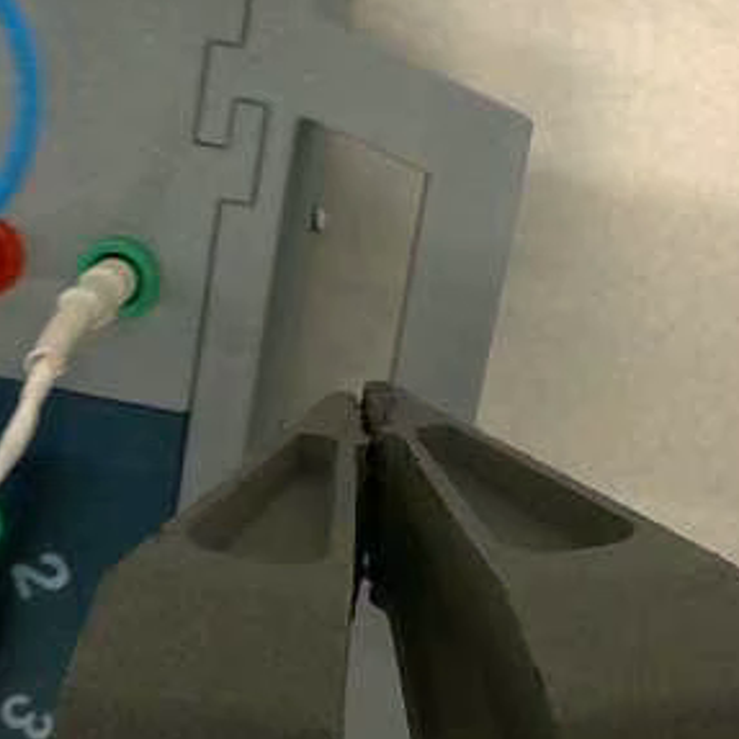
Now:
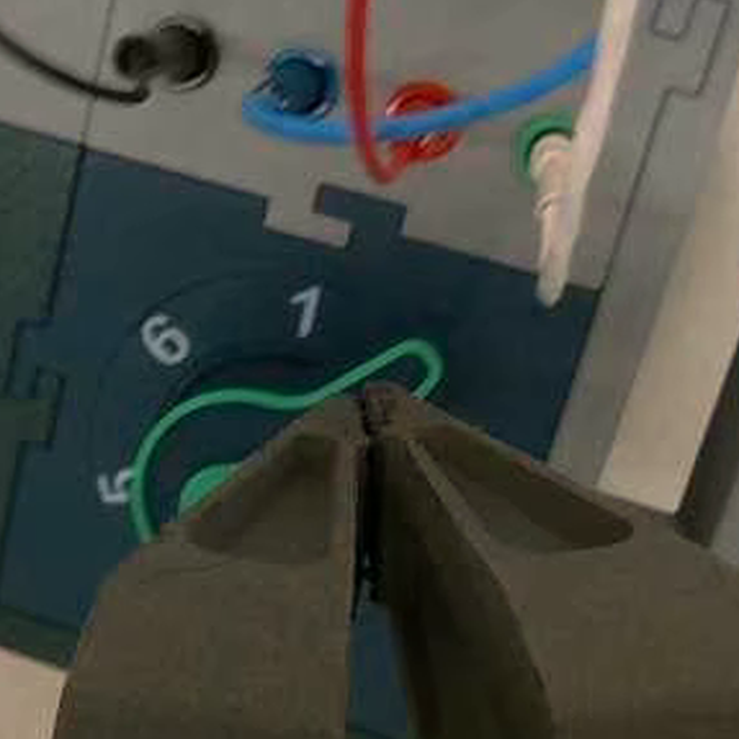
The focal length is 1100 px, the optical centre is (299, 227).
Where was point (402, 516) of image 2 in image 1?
on the gripper
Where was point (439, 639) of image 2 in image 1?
on the gripper
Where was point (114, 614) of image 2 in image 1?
on the gripper
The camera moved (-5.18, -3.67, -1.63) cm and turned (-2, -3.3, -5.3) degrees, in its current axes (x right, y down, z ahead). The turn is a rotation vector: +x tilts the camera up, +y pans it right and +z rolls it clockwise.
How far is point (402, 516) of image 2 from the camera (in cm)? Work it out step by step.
Same point in image 1: it moves with the camera, so can't triangulate
Estimated depth ≈ 11.4 cm
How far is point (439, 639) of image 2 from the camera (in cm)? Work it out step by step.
Same point in image 1: it moves with the camera, so can't triangulate
Estimated depth ≈ 10.7 cm
